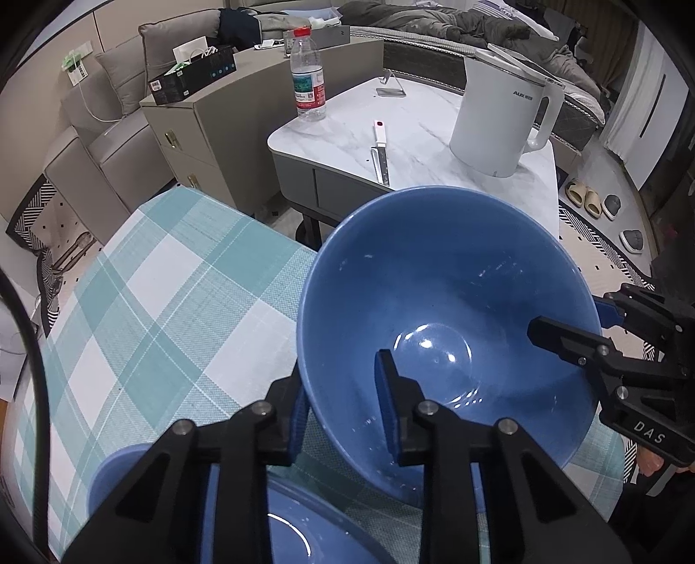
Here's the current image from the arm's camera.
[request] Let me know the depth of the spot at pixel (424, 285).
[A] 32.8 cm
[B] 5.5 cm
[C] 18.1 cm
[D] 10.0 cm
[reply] C
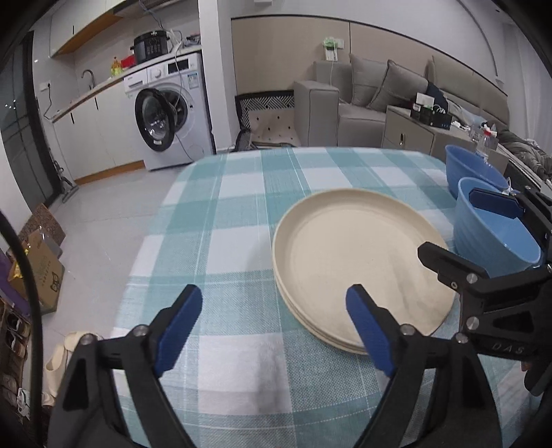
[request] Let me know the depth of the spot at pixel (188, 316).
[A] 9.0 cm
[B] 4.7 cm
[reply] A
